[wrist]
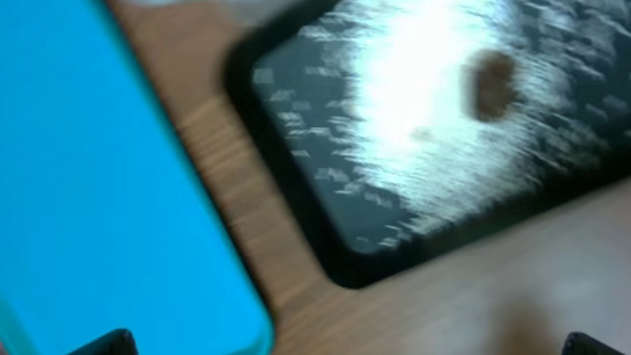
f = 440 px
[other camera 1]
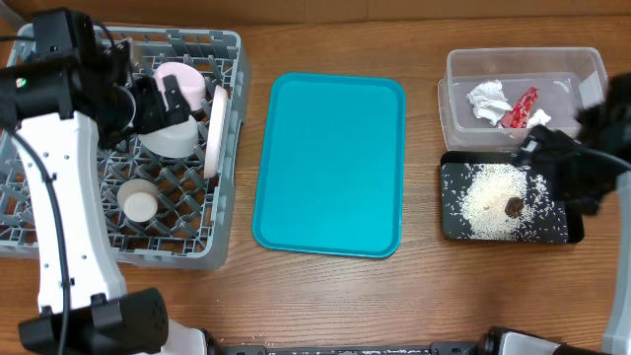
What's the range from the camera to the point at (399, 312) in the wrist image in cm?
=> ~34.6 cm.
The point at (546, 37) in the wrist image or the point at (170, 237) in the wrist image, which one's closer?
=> The point at (546, 37) in the wrist image.
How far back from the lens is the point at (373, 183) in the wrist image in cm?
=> ~32.3 cm.
